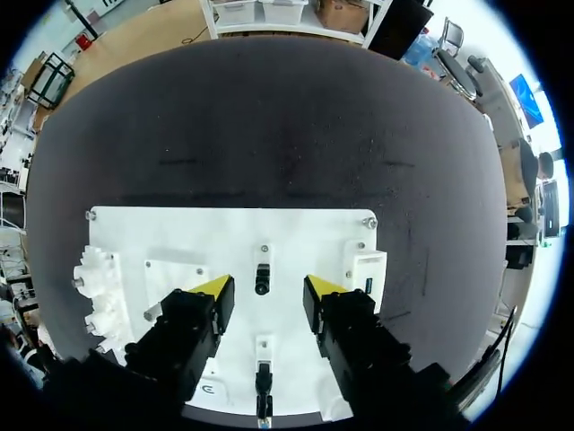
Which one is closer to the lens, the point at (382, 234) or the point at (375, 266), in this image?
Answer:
the point at (375, 266)
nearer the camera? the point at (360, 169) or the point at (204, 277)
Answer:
the point at (204, 277)
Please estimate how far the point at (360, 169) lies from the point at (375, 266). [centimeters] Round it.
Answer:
approx. 8 cm
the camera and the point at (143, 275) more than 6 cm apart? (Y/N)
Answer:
Y
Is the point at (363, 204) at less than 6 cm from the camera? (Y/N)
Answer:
N
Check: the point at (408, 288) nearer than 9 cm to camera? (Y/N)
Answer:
N
